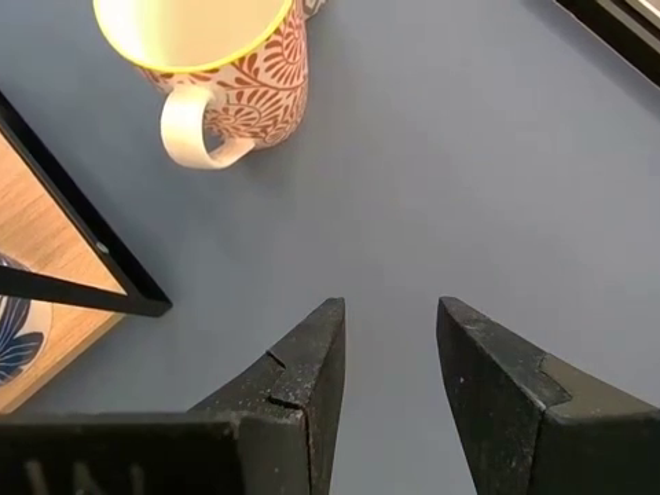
Q1. Are my finger tips less than 200 millimetres off from the cream patterned mug at (215, 62)?
A1. Yes

